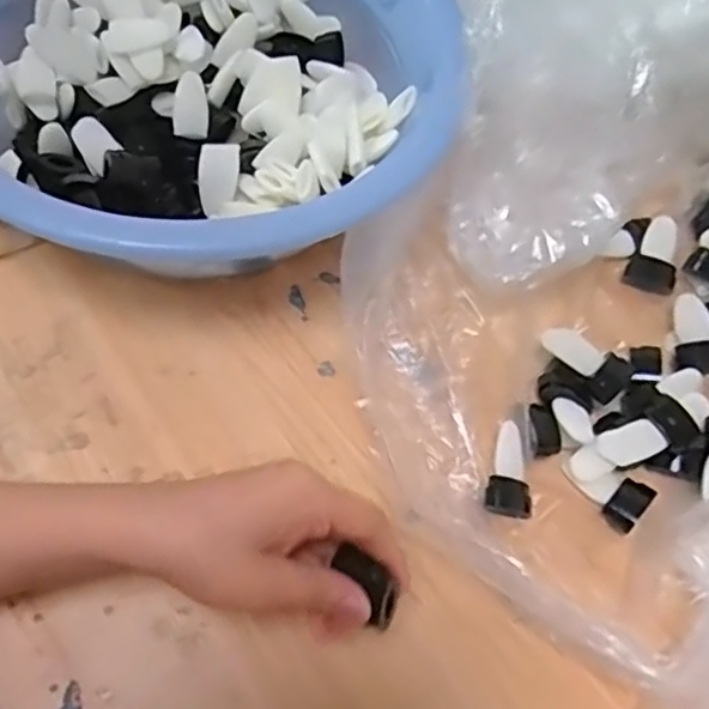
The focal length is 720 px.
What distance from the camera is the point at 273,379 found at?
44.4 centimetres

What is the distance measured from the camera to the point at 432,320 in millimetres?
458

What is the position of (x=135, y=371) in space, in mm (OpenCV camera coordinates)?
(-134, 11, 426)

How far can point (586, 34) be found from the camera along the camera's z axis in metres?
0.518

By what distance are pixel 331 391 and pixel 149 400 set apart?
0.112 metres

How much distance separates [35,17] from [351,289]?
31.7 cm

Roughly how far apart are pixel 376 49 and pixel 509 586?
1.238ft

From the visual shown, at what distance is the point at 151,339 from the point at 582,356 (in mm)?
268

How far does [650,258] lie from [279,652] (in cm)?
36.2

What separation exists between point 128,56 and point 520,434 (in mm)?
369

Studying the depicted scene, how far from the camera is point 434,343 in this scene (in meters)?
0.450

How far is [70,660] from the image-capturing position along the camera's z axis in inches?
13.69

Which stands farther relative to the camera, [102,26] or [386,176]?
[102,26]

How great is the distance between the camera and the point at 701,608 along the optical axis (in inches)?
15.06

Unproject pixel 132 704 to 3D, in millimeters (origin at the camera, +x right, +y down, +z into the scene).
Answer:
(-109, 172, 343)

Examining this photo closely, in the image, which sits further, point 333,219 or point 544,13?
point 544,13

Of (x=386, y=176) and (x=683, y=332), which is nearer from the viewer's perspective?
(x=386, y=176)

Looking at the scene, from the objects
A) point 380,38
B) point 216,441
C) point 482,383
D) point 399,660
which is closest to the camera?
point 399,660

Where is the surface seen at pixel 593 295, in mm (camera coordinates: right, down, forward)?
(160, -41, 508)

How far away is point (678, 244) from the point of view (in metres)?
0.539

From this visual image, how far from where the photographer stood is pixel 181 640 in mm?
361

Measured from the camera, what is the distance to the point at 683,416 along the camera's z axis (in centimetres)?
44.1

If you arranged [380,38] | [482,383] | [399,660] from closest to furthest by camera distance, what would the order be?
[399,660] < [482,383] < [380,38]
